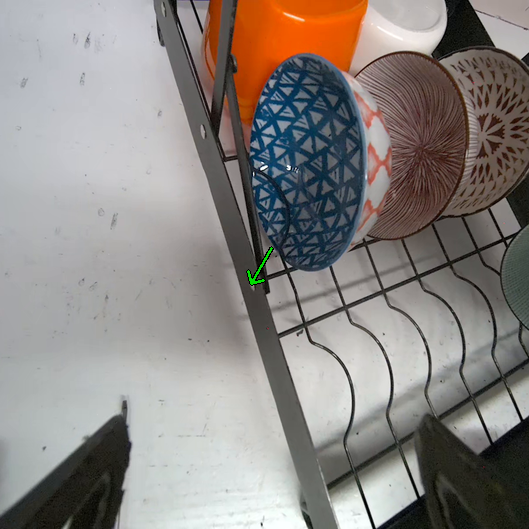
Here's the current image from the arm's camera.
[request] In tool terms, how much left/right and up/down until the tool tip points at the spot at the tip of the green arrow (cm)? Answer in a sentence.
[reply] Translate 0.9 cm left and 0.1 cm up.
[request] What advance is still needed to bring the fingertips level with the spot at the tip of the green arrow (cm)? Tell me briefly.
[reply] About 8.2 cm, forward only.
